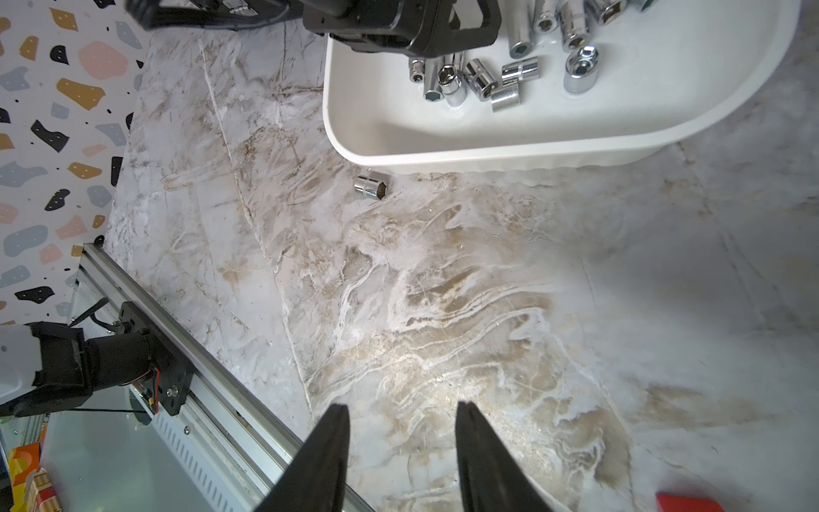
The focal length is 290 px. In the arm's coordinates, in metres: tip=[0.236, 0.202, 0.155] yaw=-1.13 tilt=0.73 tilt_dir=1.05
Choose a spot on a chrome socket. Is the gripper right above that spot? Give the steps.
Chrome socket: pixel (584, 59)
Spot straight below the gripper: (488, 345)
Gap right in the image ≈ 0.070 m
Gap up in the image ≈ 0.179 m
Image right, in the arm's axes = (cos(yaw), sin(yaw)) = (cos(-1.13), sin(-1.13)) = (0.427, -0.904)
Image up, in the arm's axes = (-sin(yaw), cos(yaw)) = (0.904, 0.427)
Move = gap right × image right + gap up × image up = 0.070 × (0.427, -0.904) + 0.179 × (0.904, 0.427) = (0.192, 0.013) m
New position = tip + move = (0.236, 0.202) + (0.192, 0.013) = (0.428, 0.215) m
Distance to move = √(0.192² + 0.013²) = 0.192 m
Lined up (within 0.02 m)? 0.192 ≥ 0.02, so no
